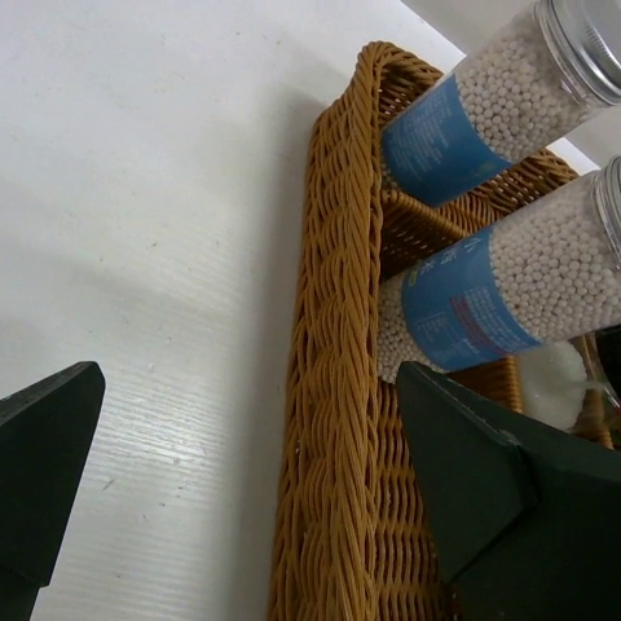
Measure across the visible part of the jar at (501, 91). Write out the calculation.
Real span ≈ 5.4 cm
Edges: (478, 52), (535, 150)
Span in the image = √((535 - 478)² + (150 - 52)²) = 113 px
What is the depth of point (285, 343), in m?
0.263
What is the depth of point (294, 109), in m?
0.332
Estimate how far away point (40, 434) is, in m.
0.112
